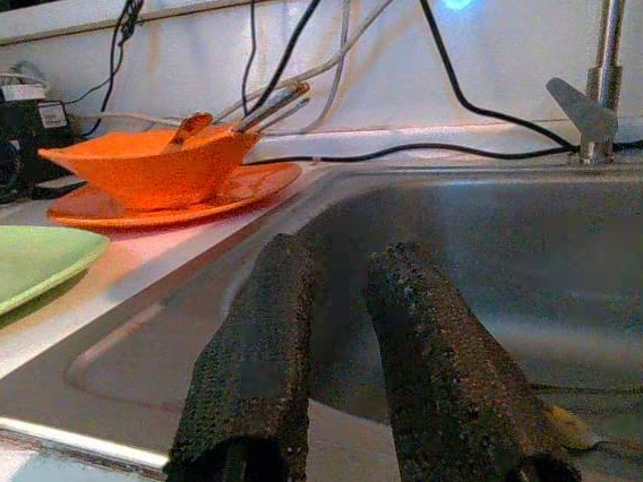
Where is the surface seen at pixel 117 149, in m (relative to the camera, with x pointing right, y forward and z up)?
(-0.210, 0.459, 0.094)

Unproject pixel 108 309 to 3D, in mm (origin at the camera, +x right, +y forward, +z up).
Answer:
(-109, 230, -35)

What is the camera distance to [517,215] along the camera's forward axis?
1.440ft

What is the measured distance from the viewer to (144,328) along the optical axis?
0.662ft

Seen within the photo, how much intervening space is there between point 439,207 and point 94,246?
1.027 feet

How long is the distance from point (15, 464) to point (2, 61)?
803 mm

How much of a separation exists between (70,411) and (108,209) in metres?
0.27

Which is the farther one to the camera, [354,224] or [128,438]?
[354,224]

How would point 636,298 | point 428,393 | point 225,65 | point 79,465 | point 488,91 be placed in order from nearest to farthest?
point 428,393
point 79,465
point 636,298
point 488,91
point 225,65

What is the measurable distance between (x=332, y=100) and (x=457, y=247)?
0.23m

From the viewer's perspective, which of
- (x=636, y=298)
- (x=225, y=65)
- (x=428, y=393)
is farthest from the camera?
(x=225, y=65)

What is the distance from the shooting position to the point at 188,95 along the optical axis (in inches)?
23.96

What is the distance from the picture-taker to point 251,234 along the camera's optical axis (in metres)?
0.33

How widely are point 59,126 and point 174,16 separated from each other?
23.4cm

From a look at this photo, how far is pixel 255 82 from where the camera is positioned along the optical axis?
56.7 centimetres

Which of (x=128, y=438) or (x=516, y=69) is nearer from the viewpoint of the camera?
(x=128, y=438)

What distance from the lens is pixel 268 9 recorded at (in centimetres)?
53.3

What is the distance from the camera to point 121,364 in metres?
0.17

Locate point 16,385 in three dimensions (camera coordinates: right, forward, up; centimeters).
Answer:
(-11.2, 16.6, -5.3)

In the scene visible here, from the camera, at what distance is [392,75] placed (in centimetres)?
51.9

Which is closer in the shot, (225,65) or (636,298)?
(636,298)

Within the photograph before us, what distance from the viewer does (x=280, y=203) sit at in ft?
1.35

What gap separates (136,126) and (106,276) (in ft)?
1.45
